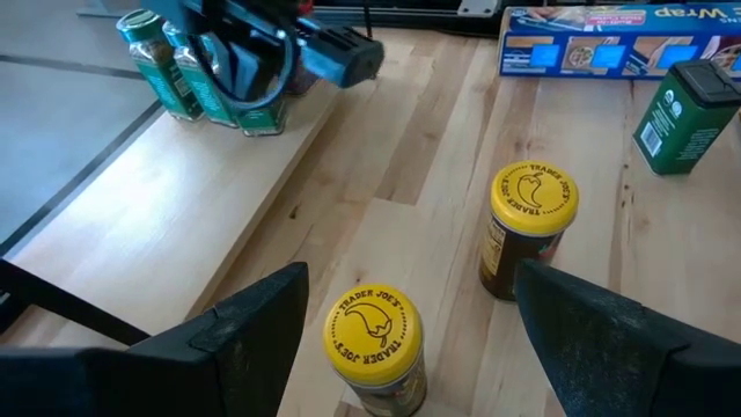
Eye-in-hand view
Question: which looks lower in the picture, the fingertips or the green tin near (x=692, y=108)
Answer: the fingertips

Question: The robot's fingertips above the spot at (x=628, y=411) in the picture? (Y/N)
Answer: Y

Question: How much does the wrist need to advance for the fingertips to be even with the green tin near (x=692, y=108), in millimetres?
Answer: roughly 209 mm

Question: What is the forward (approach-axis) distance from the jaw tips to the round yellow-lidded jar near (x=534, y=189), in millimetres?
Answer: roughly 114 mm

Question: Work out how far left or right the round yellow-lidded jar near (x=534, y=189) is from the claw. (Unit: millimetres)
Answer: 84 mm to the right

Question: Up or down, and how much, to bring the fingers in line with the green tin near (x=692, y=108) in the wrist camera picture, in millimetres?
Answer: 33 mm up

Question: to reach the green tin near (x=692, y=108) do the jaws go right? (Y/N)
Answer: Y

